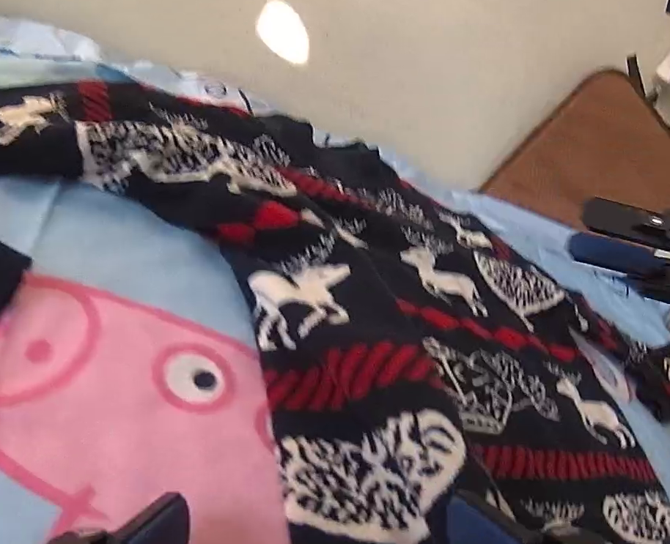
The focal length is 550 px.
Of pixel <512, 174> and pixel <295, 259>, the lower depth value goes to pixel <295, 259>.
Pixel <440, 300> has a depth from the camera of 13.9 inches.
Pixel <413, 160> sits 26.0 inches from the camera.
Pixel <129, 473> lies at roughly 6.3 inches from the camera.
